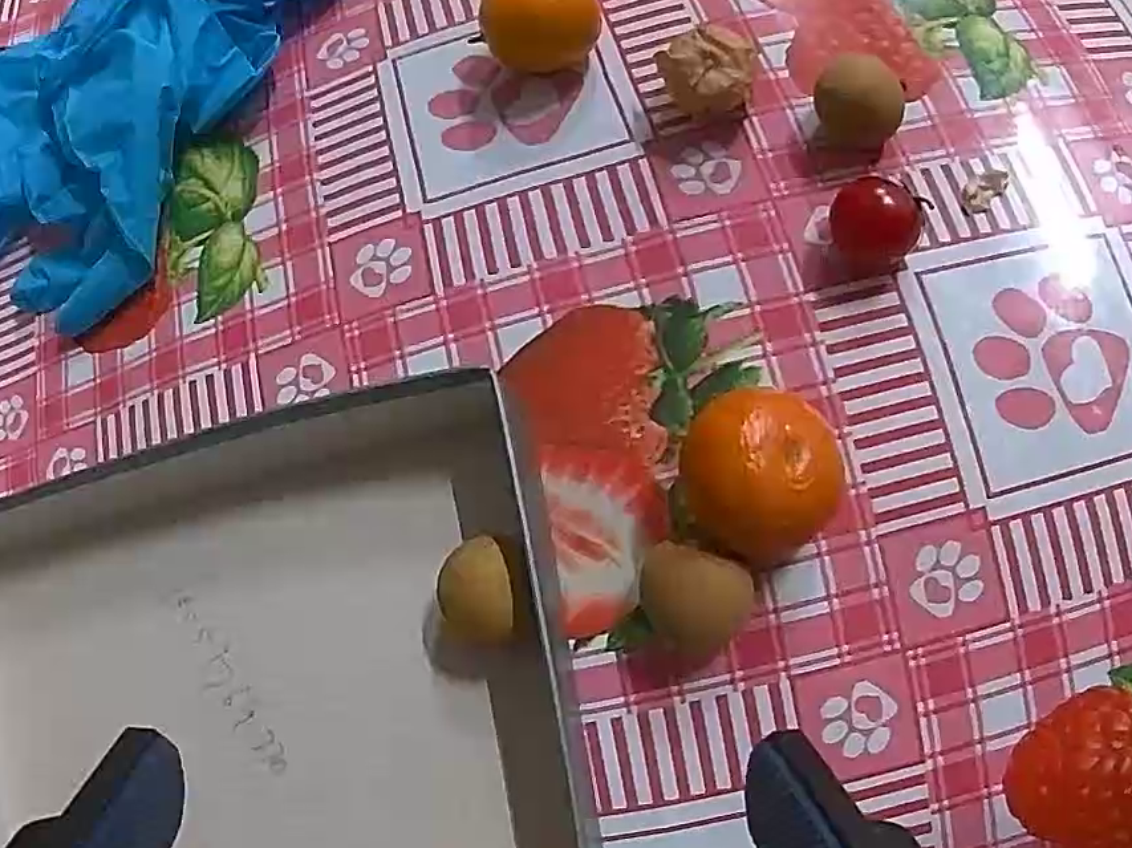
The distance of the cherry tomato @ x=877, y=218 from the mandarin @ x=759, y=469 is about 7 cm.
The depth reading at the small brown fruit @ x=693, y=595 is 17 cm.
